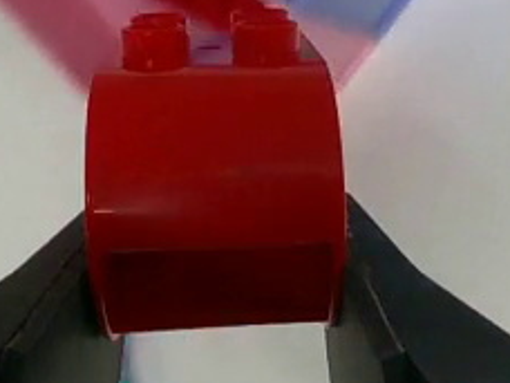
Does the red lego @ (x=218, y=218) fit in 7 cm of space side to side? Yes
